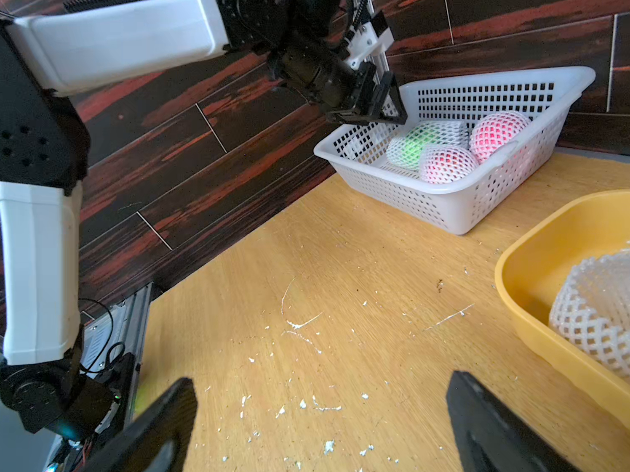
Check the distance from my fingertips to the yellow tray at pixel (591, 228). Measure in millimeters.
318 mm

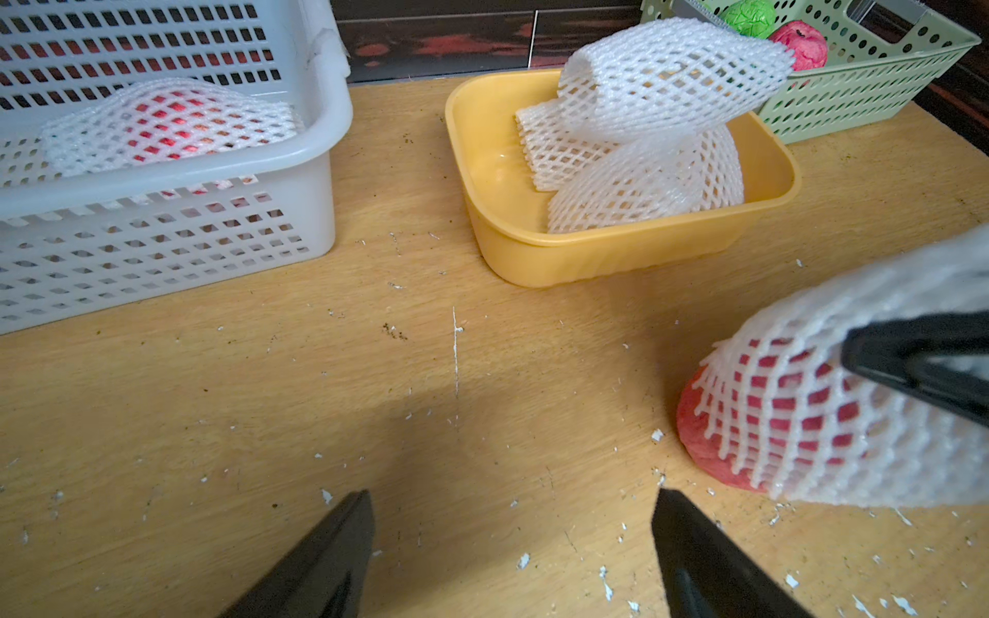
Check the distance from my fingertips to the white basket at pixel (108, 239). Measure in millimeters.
216 mm

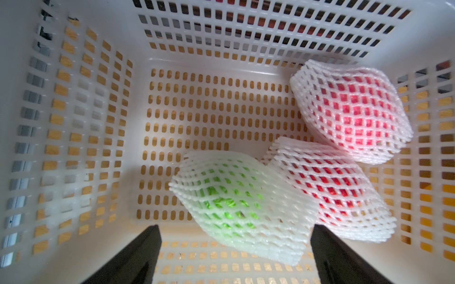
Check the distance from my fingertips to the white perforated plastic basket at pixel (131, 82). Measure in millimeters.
186 mm

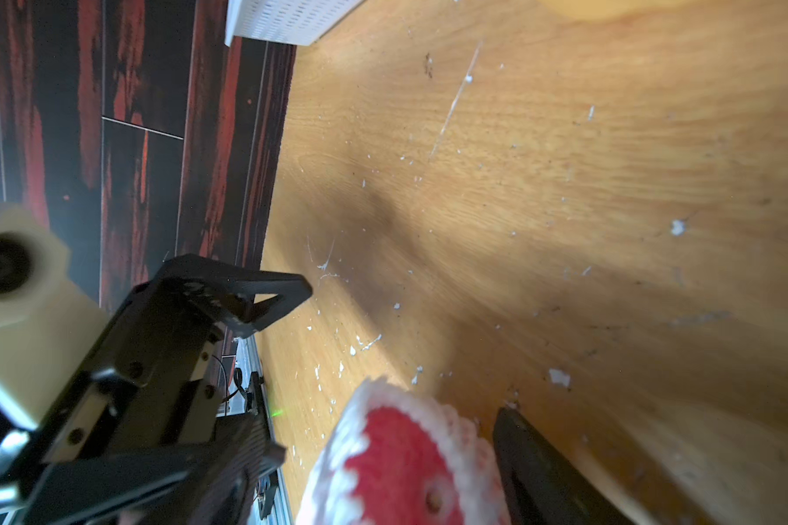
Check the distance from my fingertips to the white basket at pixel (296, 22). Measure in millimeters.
384 mm

